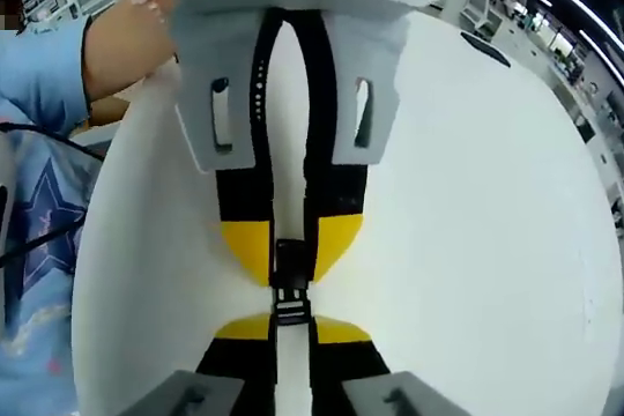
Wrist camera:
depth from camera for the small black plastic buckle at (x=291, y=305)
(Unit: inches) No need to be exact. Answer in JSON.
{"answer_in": 5}
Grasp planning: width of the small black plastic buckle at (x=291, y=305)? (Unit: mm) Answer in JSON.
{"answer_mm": 21}
